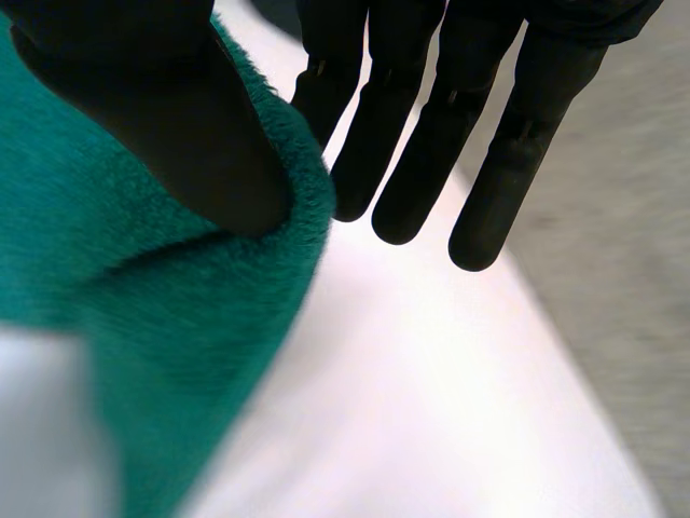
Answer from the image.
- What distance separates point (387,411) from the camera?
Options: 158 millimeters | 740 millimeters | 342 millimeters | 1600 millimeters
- 342 millimeters
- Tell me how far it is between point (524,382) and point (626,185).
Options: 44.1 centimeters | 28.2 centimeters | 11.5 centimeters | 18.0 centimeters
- 28.2 centimeters
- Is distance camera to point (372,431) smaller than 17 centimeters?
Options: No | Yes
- No
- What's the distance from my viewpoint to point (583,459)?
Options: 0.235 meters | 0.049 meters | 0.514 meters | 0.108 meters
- 0.514 meters
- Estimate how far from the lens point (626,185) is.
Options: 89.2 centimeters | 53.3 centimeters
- 53.3 centimeters
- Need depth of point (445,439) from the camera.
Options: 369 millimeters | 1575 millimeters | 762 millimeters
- 369 millimeters
